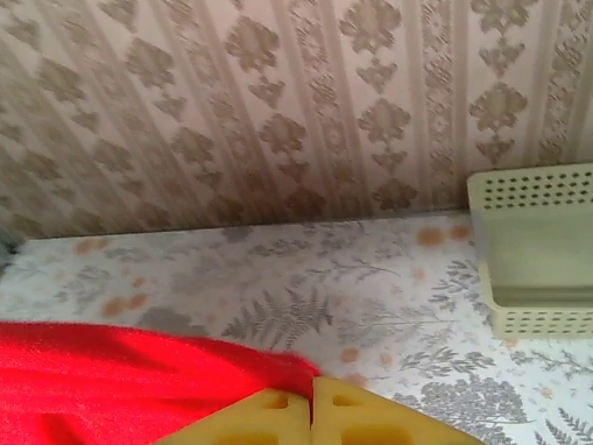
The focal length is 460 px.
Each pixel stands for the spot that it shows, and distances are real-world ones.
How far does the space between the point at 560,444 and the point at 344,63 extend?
1.551ft

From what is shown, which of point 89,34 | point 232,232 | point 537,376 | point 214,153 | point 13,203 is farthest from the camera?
point 13,203

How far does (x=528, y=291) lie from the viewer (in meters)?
0.55

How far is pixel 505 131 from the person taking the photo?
58.6 centimetres

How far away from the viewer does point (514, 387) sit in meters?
0.49

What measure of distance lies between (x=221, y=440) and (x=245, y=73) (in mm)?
555

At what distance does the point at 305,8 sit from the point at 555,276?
1.439 feet

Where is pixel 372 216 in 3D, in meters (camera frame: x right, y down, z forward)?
(0.123, -0.010, 0.736)

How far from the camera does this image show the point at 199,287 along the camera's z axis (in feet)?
2.30

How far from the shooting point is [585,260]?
55.9 centimetres

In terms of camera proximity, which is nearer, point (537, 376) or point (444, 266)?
point (537, 376)

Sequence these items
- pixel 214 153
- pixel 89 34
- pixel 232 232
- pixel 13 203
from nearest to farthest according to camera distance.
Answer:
pixel 89 34 → pixel 214 153 → pixel 232 232 → pixel 13 203

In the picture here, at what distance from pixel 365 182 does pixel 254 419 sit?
62.9 centimetres

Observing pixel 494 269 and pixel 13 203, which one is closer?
pixel 494 269

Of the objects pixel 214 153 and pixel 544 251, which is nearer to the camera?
pixel 544 251

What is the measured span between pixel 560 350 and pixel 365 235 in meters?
0.29

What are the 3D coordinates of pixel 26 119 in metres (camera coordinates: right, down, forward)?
(-0.405, -0.154, 0.684)

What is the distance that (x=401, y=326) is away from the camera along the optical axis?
57.3 cm

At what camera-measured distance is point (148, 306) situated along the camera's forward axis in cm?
70.2

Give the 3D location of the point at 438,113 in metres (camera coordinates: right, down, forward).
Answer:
(0.182, -0.139, 0.580)

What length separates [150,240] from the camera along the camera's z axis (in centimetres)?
80.2

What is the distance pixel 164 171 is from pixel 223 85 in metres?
0.20

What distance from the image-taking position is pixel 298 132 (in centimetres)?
63.2
